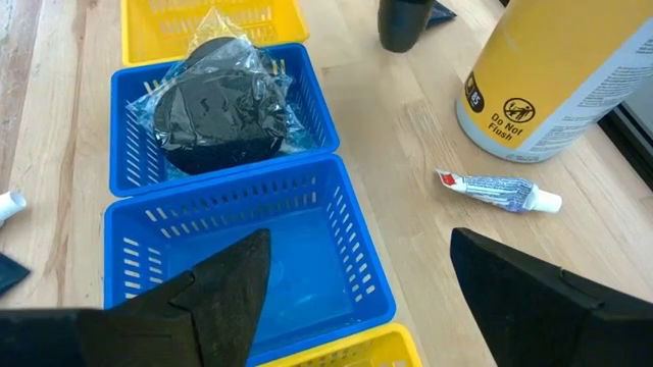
| gripper advance to level with the dark bottle | 21.6cm |
| fingertip-to-dark bottle lateral offset | Right: 5.4cm |
